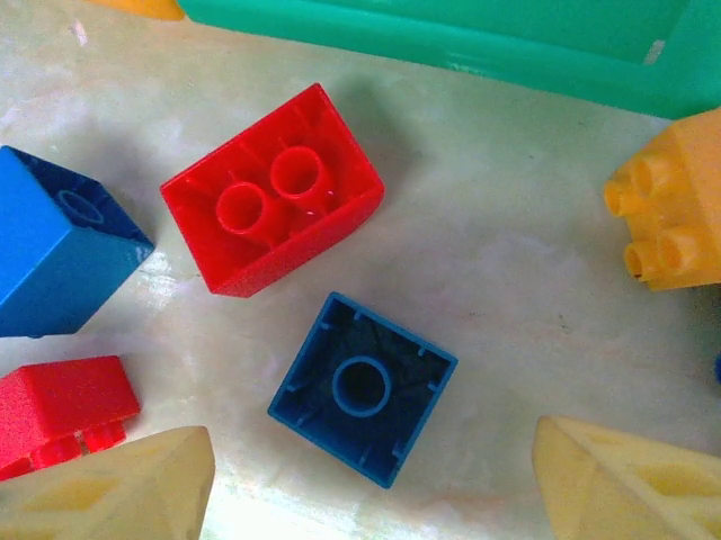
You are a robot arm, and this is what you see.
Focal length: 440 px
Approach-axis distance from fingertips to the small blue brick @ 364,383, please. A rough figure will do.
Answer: approximately 2 centimeters
